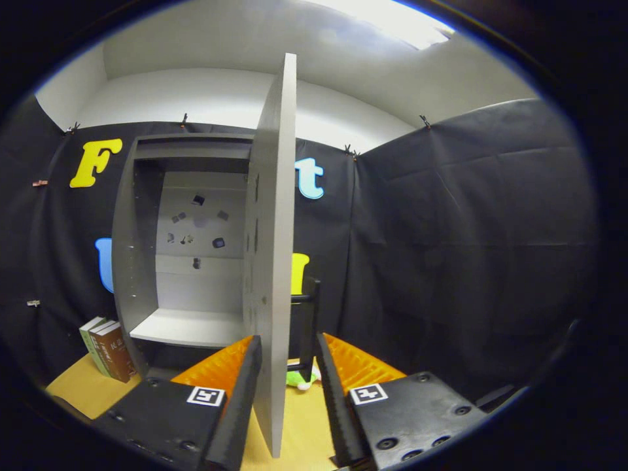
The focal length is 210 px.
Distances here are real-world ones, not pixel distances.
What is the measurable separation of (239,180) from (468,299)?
40.73 inches

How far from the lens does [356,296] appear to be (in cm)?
121.0

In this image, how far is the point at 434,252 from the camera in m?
0.78

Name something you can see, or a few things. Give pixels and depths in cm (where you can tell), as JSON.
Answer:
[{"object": "black cloth wall", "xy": [473, 248], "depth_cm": 62.5}, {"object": "wooden tabletop", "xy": [81, 389]}, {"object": "edge-on cabinet door", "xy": [274, 248]}]

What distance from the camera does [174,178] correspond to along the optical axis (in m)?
0.70

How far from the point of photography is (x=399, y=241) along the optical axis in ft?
3.22

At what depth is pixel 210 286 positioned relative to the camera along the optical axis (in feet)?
2.38

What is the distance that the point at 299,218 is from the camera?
1173mm

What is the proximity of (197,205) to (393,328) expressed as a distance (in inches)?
42.54

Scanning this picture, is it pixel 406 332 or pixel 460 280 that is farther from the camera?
pixel 406 332

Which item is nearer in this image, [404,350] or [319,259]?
[404,350]

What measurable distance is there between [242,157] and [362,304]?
1064mm

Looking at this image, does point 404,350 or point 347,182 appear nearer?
point 404,350

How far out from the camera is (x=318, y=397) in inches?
22.00

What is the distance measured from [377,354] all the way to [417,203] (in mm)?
902

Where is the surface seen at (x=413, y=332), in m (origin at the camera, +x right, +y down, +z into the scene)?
(0.456, 0.483, 0.791)

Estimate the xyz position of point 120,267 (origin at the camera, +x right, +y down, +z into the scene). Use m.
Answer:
(-0.491, 0.088, 0.375)

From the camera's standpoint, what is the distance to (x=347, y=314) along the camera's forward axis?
1214 mm
